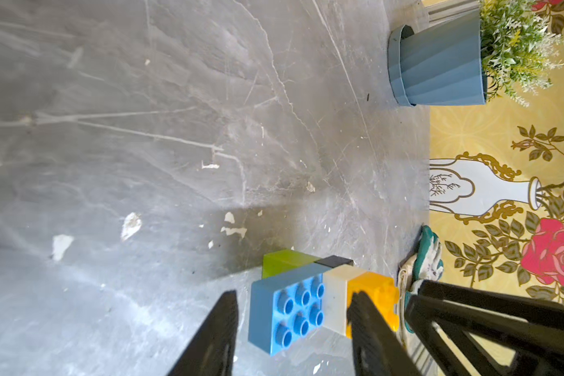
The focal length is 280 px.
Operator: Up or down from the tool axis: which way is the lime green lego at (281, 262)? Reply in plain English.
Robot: In the gripper's own frame, the vertical direction toward the lime green lego at (281, 262) is down.
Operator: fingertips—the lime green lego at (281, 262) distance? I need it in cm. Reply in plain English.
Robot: The Euclidean distance from the gripper fingertips to the lime green lego at (281, 262) is 11.9 centimetres.
